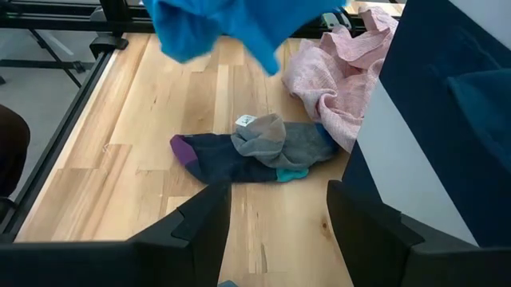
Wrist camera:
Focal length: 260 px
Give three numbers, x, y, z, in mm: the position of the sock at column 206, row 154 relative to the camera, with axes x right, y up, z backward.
-61, -12, -317
